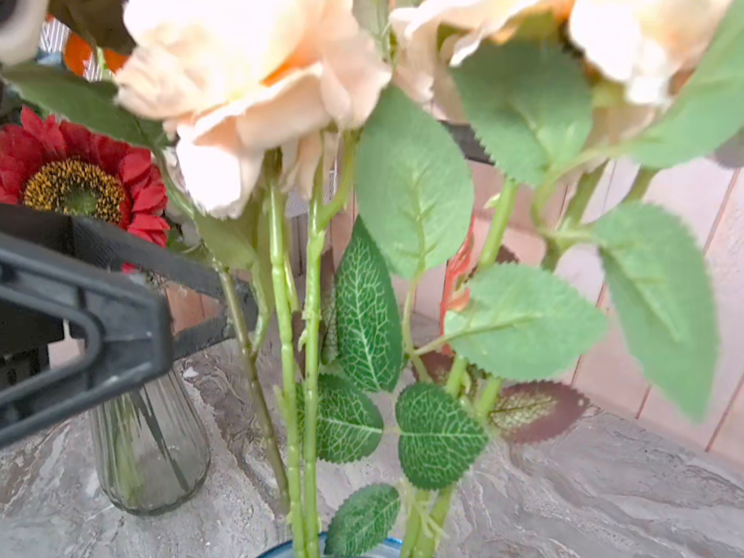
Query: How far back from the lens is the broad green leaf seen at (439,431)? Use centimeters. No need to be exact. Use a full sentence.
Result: The broad green leaf seen at (439,431) has a depth from the camera of 14 centimeters.
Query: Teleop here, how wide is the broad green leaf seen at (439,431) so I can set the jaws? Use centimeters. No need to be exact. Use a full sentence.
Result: The width of the broad green leaf seen at (439,431) is 3 centimeters.
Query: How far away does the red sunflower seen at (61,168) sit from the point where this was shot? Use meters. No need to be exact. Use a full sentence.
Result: The red sunflower seen at (61,168) sits 0.27 meters from the camera.
